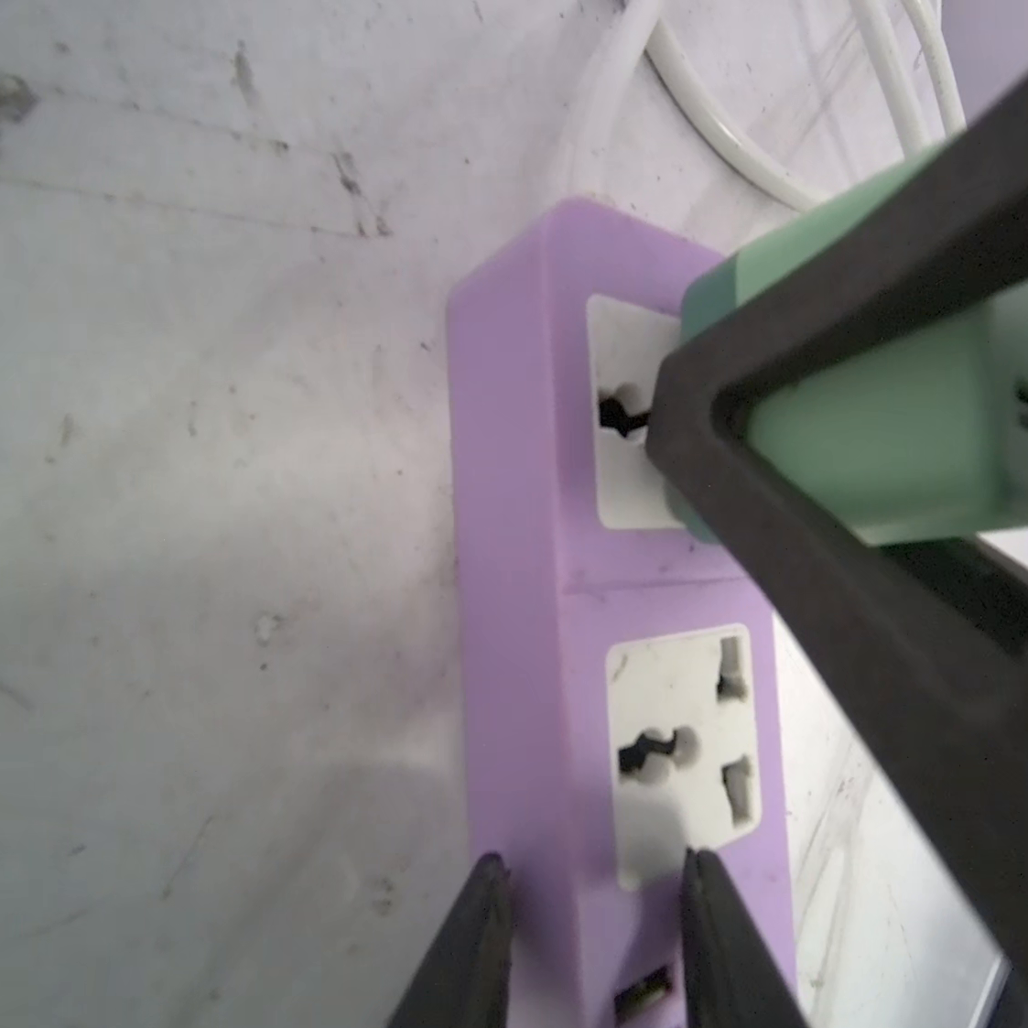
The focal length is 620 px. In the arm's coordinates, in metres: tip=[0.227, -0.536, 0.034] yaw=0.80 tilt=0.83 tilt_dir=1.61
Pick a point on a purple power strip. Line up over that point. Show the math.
Purple power strip: at (568, 589)
Spot straight below the gripper: (596, 898)
Error right in the image ≈ -0.010 m
Error up in the image ≈ 0.043 m
Image right, in the arm's axes = (cos(yaw), sin(yaw)) = (cos(0.80), sin(0.80)) = (0.697, 0.717)
Image up, in the arm's axes = (-sin(yaw), cos(yaw)) = (-0.717, 0.697)
Move = error right × image right + error up × image up = -0.010 × (0.697, 0.717) + 0.043 × (-0.717, 0.697) = (-0.038, 0.023) m
Target = tip + move = (0.227, -0.536) + (-0.038, 0.023) = (0.189, -0.513) m
Distance to move = √((-0.038)² + 0.023²) = 0.044 m
Lined up before moving (within 0.02 m)? 0.044 ≥ 0.02, so no
